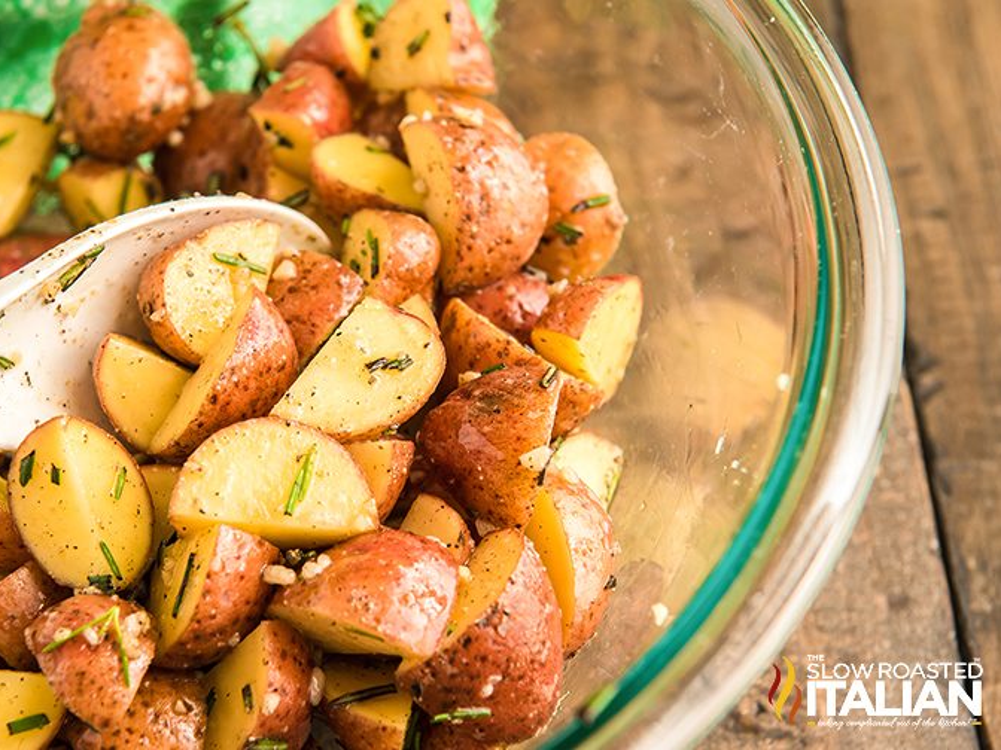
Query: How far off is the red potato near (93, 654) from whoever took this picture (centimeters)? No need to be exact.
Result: I'd estimate 38 centimeters.
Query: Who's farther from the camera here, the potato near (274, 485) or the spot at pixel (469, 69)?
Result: It's the spot at pixel (469, 69).
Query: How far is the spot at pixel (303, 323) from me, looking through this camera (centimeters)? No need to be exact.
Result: About 44 centimeters.
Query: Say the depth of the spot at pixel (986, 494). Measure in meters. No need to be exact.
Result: Maybe 0.54 meters.
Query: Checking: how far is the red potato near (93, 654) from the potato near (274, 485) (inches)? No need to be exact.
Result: Straight line: 2 inches.
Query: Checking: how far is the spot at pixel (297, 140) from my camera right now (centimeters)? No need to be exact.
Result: That's 49 centimeters.
